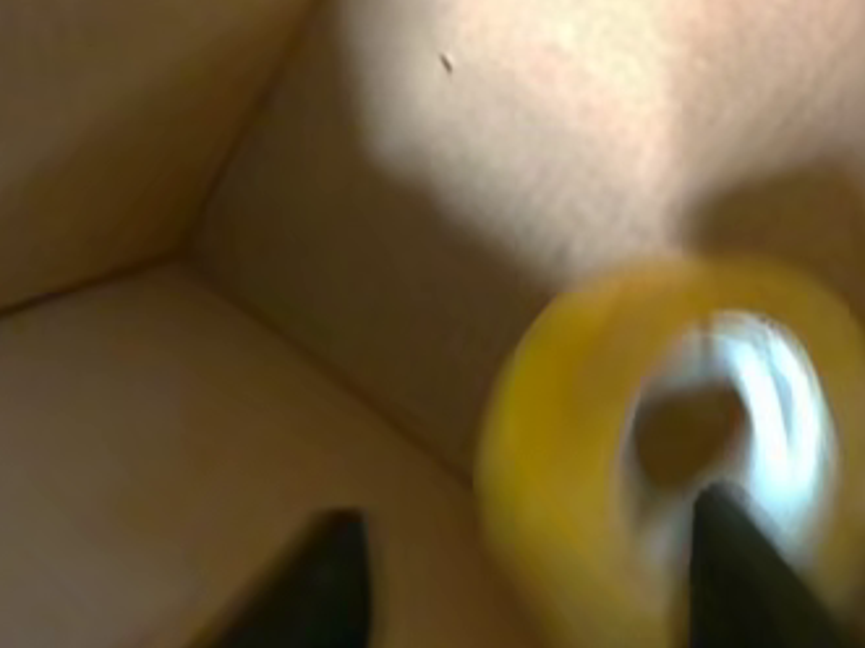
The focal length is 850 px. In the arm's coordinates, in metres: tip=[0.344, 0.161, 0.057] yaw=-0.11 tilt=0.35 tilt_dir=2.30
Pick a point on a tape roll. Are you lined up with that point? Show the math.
Tape roll: pixel (691, 374)
Going straight down, the gripper lands at: (574, 432)
Offset right in the picture: about 0.017 m
Offset up in the picture: about 0.005 m
Picture right, in the arm's axes = (cos(yaw), sin(yaw)) = (cos(-0.11), sin(-0.11)) = (0.994, -0.110)
Picture up, in the arm's axes = (-sin(yaw), cos(yaw)) = (0.110, 0.994)
Move = offset right * picture right + offset up * picture up = 0.017 * (0.994, -0.110) + 0.005 * (0.110, 0.994) = (0.017, 0.003) m
Target = tip + move = (0.344, 0.161) + (0.017, 0.003) = (0.361, 0.164) m
Distance to move = sqrt(0.017^2 + 0.003^2) = 0.017 m
Lined up (within 0.02 m)? 0.017 < 0.02, so yes
